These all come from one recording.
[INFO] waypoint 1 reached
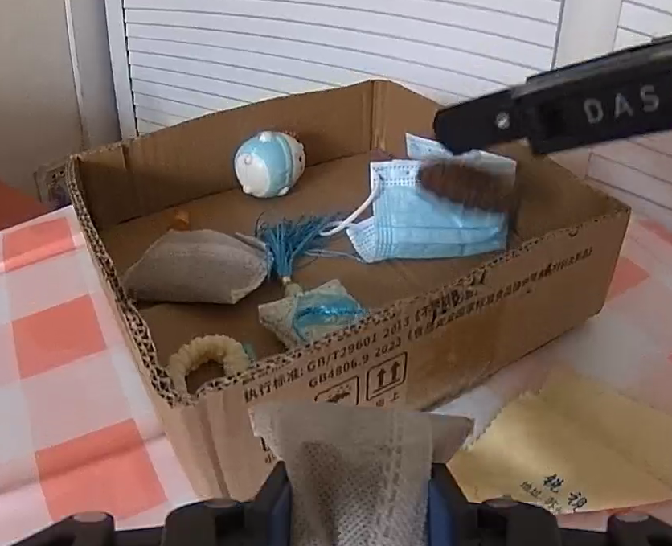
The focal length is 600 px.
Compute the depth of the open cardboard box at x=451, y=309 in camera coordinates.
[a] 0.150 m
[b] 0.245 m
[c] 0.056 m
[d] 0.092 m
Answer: b
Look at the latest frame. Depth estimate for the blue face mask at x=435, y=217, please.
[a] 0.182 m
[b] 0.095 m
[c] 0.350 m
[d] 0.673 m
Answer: c
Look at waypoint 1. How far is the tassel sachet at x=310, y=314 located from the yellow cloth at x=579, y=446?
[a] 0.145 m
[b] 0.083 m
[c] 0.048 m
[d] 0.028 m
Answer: a
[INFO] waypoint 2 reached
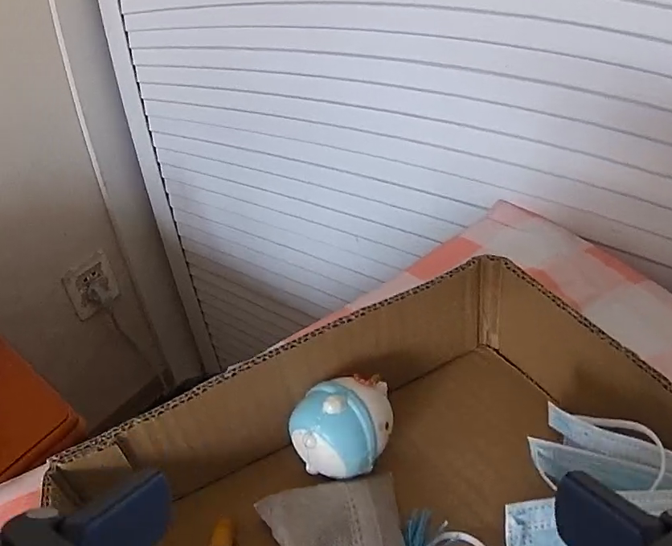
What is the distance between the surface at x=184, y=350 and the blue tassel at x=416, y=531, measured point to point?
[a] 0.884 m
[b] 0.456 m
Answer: a
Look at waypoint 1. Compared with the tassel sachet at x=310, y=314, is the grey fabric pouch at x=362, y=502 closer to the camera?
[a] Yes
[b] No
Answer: a
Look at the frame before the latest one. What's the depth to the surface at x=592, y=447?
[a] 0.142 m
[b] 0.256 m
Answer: b
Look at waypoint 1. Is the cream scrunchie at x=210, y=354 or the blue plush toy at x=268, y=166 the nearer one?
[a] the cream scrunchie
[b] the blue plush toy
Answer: a
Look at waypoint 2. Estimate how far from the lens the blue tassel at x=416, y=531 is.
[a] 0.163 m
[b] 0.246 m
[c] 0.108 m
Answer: b
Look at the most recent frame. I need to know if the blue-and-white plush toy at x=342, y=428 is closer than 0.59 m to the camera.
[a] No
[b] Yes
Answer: b
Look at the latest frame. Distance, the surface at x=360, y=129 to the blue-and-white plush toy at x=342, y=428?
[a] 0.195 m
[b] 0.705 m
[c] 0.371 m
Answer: c
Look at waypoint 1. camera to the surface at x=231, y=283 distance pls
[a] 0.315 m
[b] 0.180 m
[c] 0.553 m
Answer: a
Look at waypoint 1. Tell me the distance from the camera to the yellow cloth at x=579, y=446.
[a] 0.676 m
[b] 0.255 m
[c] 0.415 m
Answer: b
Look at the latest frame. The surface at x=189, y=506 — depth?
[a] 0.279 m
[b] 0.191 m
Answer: a
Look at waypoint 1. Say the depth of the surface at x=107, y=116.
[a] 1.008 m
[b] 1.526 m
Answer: a
